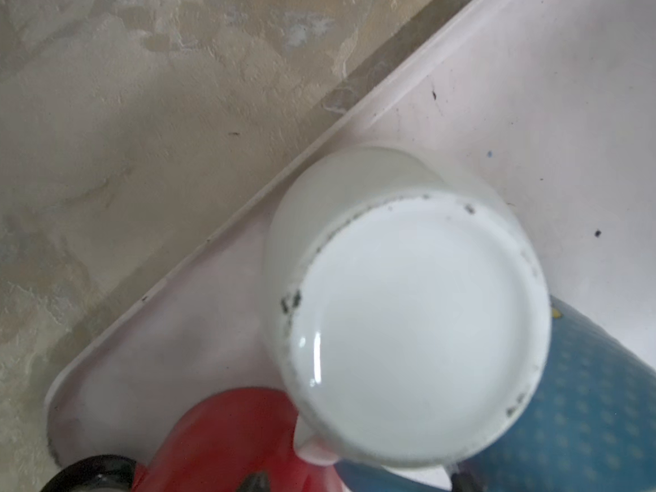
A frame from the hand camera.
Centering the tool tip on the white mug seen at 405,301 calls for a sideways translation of 7 mm to the right.
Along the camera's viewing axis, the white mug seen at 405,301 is 67 mm out.
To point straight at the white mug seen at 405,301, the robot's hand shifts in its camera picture up.
